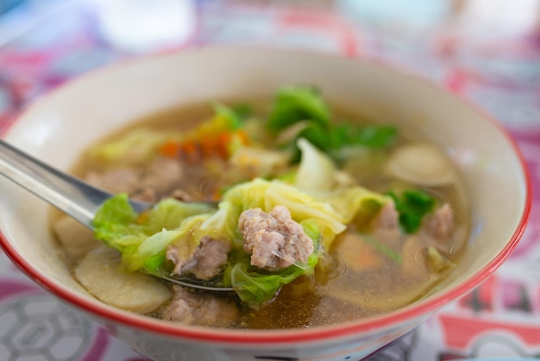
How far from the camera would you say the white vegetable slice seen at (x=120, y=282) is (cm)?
22.2 cm
